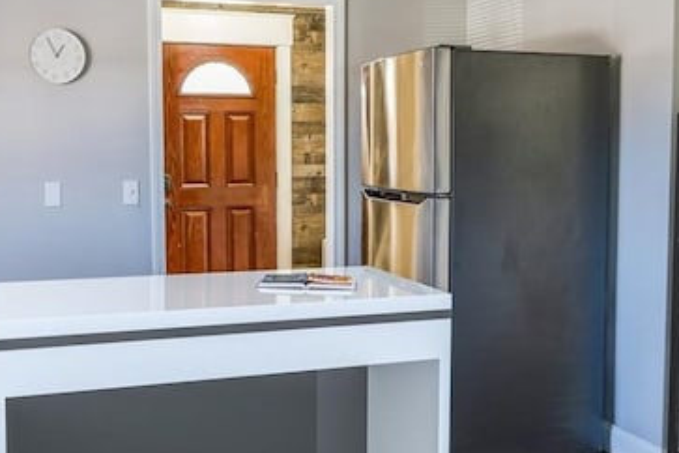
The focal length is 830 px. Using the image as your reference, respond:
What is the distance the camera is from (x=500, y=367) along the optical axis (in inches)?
132

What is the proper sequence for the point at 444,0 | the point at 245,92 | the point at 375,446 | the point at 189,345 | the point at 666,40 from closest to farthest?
1. the point at 189,345
2. the point at 375,446
3. the point at 666,40
4. the point at 444,0
5. the point at 245,92

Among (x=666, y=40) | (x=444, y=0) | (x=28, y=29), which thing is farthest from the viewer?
(x=444, y=0)

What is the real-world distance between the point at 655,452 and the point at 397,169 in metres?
1.53

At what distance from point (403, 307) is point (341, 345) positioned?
190 mm

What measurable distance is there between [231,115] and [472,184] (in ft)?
9.10

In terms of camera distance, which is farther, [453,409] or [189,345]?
[453,409]

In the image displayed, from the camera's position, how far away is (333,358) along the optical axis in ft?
6.74

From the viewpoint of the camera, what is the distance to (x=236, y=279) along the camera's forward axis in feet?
7.70

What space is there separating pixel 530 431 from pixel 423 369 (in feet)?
4.65

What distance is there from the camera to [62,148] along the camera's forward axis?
153 inches

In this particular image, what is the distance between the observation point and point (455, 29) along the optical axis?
4.53 m

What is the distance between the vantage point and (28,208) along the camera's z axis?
3856 mm

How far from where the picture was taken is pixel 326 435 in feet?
8.03

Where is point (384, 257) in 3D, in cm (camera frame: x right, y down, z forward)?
(20, 13, 362)

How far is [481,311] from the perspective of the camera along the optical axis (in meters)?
3.30

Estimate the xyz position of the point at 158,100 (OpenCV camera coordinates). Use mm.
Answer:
(-887, -618, 4013)

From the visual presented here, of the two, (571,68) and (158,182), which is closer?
(571,68)

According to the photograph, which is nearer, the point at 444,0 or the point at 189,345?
the point at 189,345

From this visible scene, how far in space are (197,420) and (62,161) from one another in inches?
79.6

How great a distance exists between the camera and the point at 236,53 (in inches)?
221

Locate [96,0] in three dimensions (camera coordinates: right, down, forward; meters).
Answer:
(-1.15, -1.07, 3.87)

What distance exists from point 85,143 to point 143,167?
0.29 m
